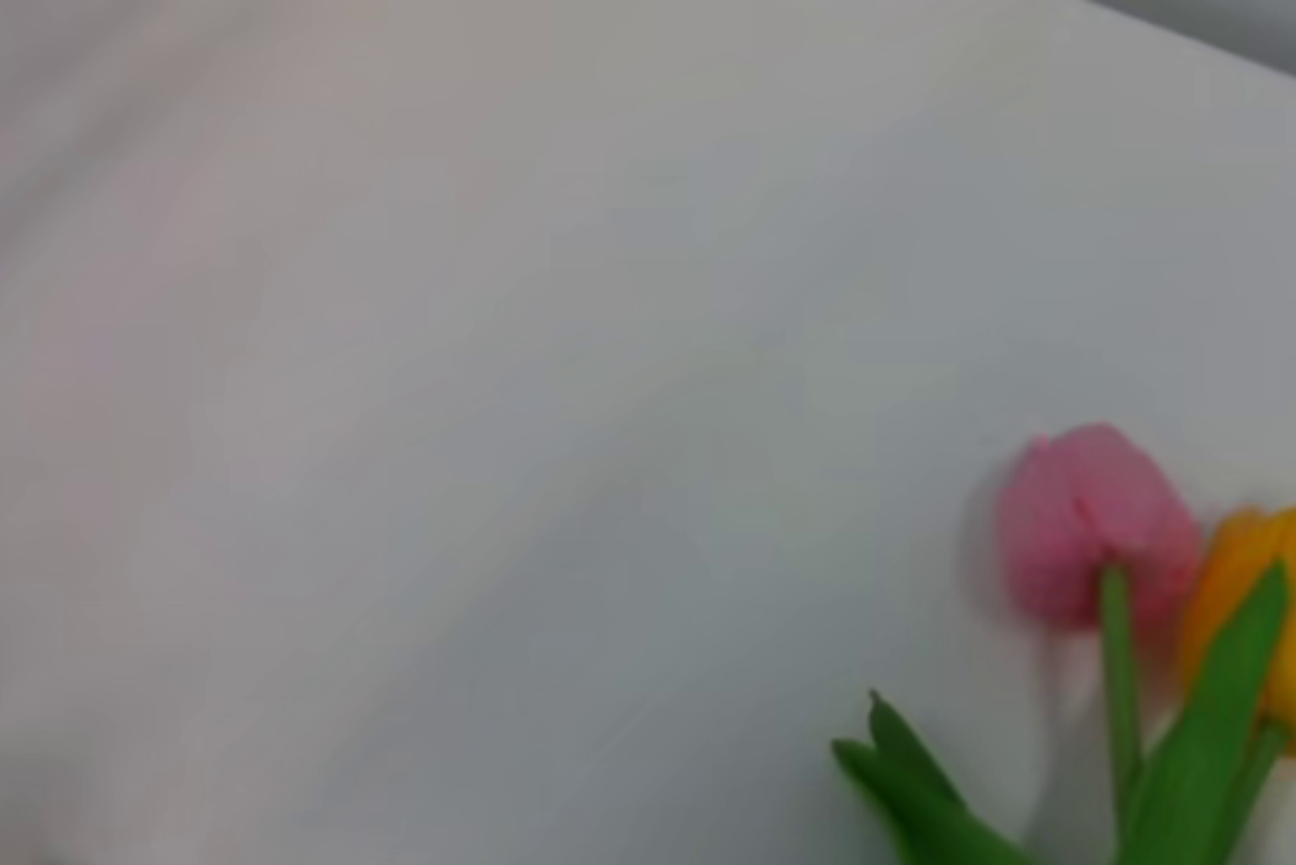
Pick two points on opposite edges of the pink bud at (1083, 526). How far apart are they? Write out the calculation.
Physical span ≈ 3.3 cm
Edge pixels: (997, 533), (1189, 518)
Span in pixels = sqrt((1189 - 997)^2 + (533 - 518)^2) = 193 px
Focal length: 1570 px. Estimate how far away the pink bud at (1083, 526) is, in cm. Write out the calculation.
Depth = focal length * physical span / span in pixels = 1570 * 3.3 / 193 = 26.8 cm
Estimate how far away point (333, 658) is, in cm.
28.4
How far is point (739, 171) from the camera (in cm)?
32.2
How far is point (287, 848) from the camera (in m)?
0.27
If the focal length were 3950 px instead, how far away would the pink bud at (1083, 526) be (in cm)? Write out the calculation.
Depth = focal length * physical span / span in pixels = 3950 * 3.3 / 193 = 67.5 cm
